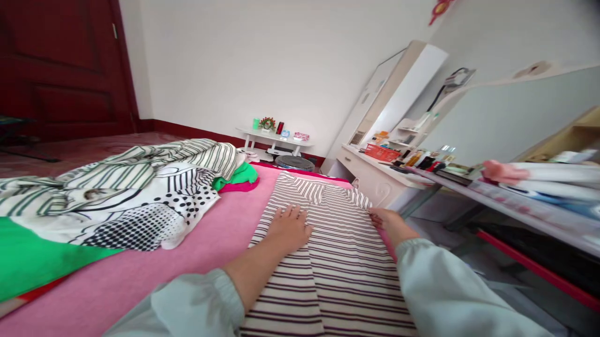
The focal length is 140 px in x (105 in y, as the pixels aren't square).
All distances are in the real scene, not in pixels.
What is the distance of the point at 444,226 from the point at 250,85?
8.126 ft

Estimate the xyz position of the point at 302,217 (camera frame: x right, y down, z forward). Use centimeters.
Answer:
(1.5, 16.9, 36.9)

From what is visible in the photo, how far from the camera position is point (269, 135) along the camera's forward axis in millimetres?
1936

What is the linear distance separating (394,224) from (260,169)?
0.512 metres

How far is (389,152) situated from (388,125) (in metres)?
0.676

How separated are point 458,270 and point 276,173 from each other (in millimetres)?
547

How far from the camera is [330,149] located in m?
2.042

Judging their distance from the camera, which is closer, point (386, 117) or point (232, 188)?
point (232, 188)

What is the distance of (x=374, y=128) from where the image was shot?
4.650 feet

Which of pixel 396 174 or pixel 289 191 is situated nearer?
pixel 289 191

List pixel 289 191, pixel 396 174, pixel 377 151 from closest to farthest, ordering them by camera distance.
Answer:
pixel 289 191 < pixel 396 174 < pixel 377 151

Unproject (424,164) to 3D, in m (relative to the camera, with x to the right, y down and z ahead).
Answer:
(0.754, -0.019, 0.847)

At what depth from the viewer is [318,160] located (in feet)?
7.760

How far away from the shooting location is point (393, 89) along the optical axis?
4.162ft

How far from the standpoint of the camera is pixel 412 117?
1.276 metres

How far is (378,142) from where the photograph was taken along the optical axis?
1.347 metres

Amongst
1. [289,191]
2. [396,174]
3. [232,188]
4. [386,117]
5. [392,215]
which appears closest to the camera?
[392,215]

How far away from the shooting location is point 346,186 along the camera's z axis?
0.666 m

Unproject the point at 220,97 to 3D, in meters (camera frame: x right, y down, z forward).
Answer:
(-0.988, -1.199, 1.854)

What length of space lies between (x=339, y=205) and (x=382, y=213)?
144mm

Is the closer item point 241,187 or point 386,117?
point 241,187

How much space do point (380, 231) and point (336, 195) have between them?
0.666 feet

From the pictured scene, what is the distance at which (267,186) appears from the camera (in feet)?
1.629
